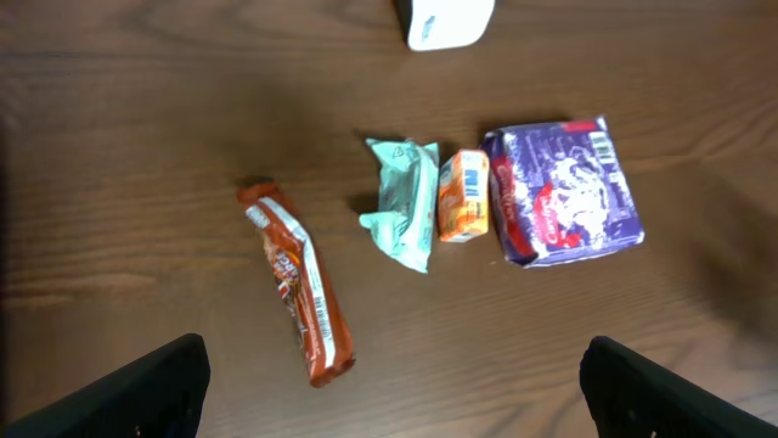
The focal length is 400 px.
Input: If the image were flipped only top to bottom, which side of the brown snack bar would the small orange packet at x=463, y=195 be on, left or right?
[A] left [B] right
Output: B
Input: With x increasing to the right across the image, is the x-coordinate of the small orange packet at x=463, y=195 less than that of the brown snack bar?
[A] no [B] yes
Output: A
